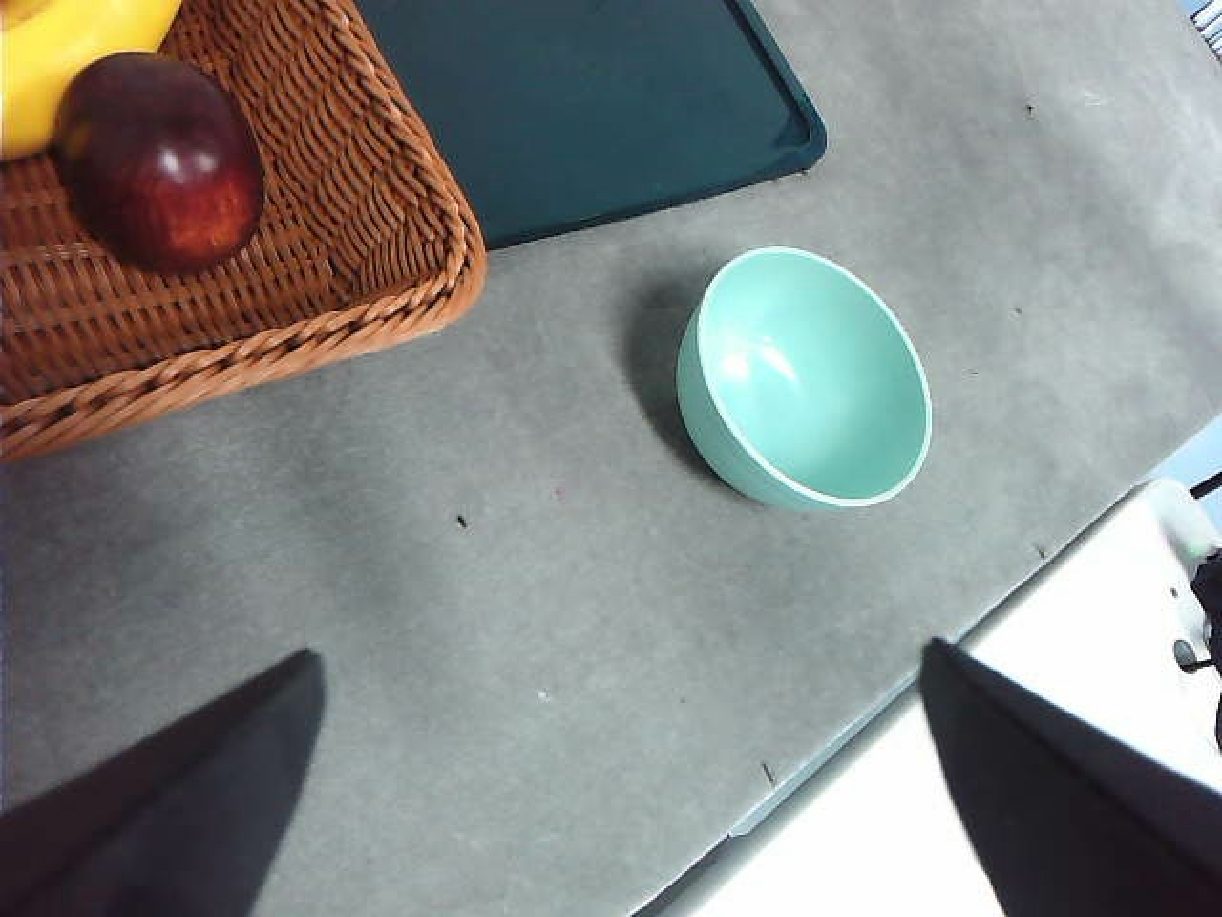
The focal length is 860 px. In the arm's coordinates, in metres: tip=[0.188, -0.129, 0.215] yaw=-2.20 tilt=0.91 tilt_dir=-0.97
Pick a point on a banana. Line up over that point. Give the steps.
Banana: at (67, 46)
Going straight down, the gripper lands at: (393, 810)
Gap right in the picture ≈ -0.140 m
Gap up in the picture ≈ 0.214 m
Picture right, in the arm's axes = (cos(yaw), sin(yaw)) = (cos(-2.20), sin(-2.20)) = (-0.589, -0.808)
Picture up, in the arm's axes = (-sin(yaw), cos(yaw)) = (0.808, -0.589)
Move = gap right * picture right + gap up * picture up = -0.140 * (-0.589, -0.808) + 0.214 * (0.808, -0.589) = (0.255, -0.013) m
Target = tip + move = (0.188, -0.129) + (0.255, -0.013) = (0.443, -0.142) m
Length of the move = sqrt(0.255^2 + (-0.013)^2) = 0.255 m
Already lined up (within 0.02 m)? 0.255 >= 0.02, so no
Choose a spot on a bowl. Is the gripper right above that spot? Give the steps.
Bowl: at (812, 379)
Going straight down, the gripper lands at: (393, 810)
Gap right in the picture ≈ 0.176 m
Gap up in the picture ≈ 0.200 m
Picture right, in the arm's axes = (cos(yaw), sin(yaw)) = (cos(-2.20), sin(-2.20)) = (-0.589, -0.808)
Picture up, in the arm's axes = (-sin(yaw), cos(yaw)) = (0.808, -0.589)
Move = gap right * picture right + gap up * picture up = 0.176 * (-0.589, -0.808) + 0.200 * (0.808, -0.589) = (0.058, -0.260) m
Target = tip + move = (0.188, -0.129) + (0.058, -0.260) = (0.246, -0.389) m
Length of the move = sqrt(0.058^2 + (-0.260)^2) = 0.266 m
Lined up (within 0.02 m)? 0.266 >= 0.02, so no
